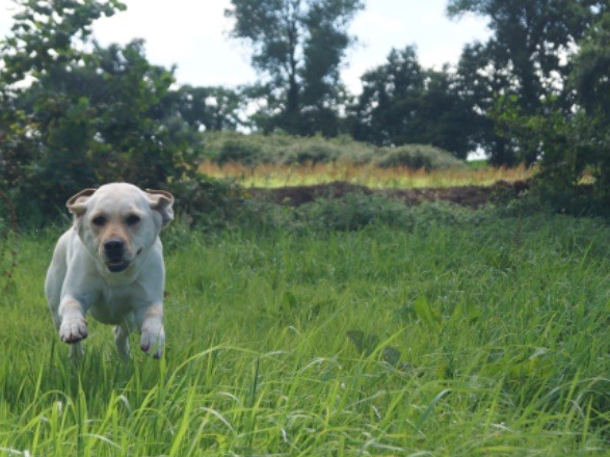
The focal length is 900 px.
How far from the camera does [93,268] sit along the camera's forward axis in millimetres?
4708

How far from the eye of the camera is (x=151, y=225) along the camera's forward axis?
4789mm

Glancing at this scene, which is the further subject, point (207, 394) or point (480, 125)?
point (480, 125)

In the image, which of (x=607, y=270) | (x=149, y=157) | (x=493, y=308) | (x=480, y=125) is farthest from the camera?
(x=480, y=125)

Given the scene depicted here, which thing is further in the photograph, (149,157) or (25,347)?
(149,157)

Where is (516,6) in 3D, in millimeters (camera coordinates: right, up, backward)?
(11856, 12385, -50738)

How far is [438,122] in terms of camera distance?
4782 centimetres

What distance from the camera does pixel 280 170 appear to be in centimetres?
2322

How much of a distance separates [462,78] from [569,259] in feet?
140

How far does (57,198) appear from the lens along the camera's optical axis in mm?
10335

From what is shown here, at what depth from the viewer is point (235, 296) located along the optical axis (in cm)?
666

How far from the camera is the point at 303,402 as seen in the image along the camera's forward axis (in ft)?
11.9

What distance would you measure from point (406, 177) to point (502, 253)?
13482 millimetres

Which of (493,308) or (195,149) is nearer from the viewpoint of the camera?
(493,308)

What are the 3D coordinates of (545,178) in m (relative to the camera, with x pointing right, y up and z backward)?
(3.32, 0.69, -12.44)

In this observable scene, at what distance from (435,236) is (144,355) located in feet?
16.5

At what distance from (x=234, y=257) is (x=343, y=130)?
143 ft

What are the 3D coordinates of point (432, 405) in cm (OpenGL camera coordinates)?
(46, -64, -322)

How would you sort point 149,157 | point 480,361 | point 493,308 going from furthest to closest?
point 149,157, point 493,308, point 480,361

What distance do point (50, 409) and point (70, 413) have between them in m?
0.21

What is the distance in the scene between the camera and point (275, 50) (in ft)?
180

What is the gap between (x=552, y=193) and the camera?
12109 mm

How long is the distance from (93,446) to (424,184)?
17.4 m
